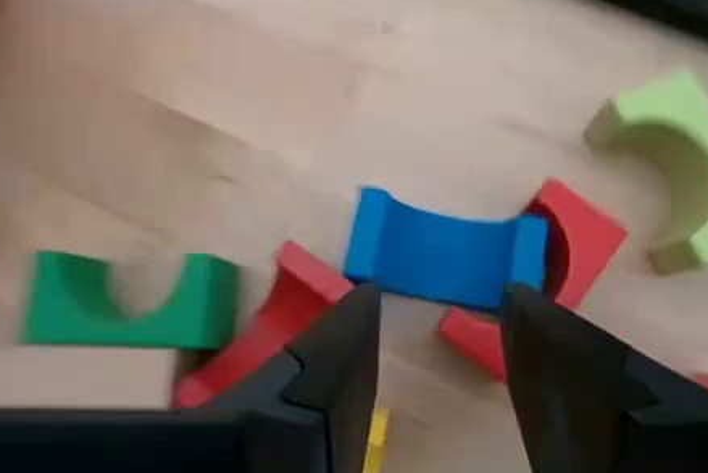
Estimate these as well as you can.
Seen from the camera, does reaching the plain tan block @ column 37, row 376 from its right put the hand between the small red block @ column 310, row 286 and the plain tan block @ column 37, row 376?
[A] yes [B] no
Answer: [A]
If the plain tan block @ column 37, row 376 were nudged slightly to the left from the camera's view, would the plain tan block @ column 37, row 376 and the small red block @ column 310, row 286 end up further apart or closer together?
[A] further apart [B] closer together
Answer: [A]
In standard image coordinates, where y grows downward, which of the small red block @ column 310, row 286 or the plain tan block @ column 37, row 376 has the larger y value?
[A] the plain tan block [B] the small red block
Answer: [A]
